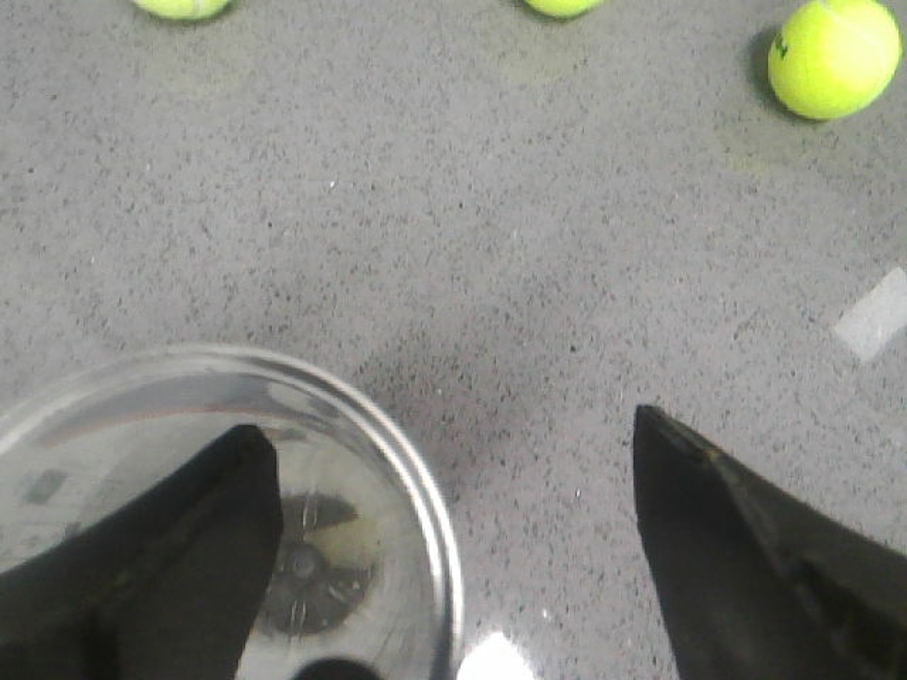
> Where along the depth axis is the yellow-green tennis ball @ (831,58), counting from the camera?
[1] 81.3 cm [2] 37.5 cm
[2]
